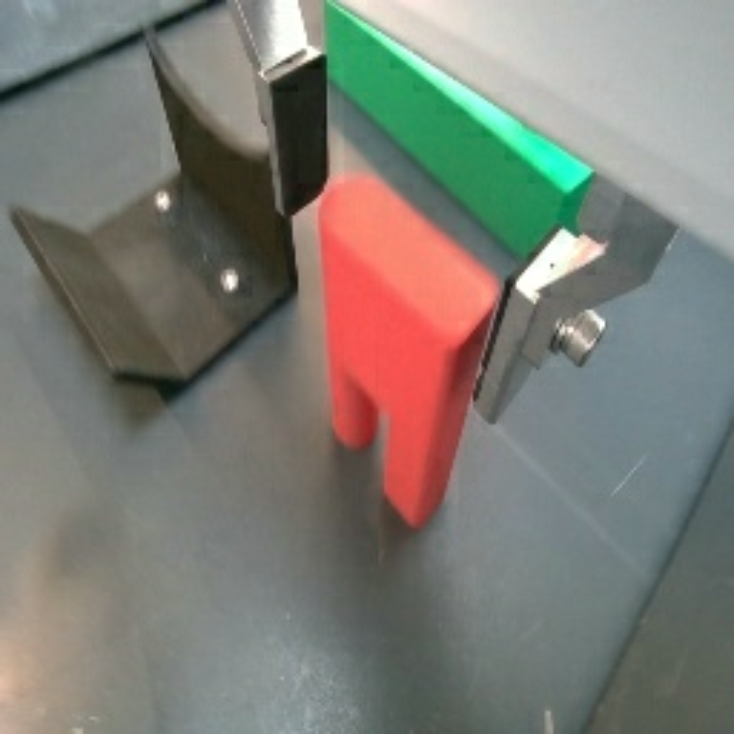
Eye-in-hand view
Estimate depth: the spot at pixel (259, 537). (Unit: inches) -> 7.9 in
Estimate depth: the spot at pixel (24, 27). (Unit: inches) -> 14.4 in
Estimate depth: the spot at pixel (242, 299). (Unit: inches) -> 10.1 in
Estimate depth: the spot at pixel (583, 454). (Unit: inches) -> 8.7 in
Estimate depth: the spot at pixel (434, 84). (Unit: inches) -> 11.2 in
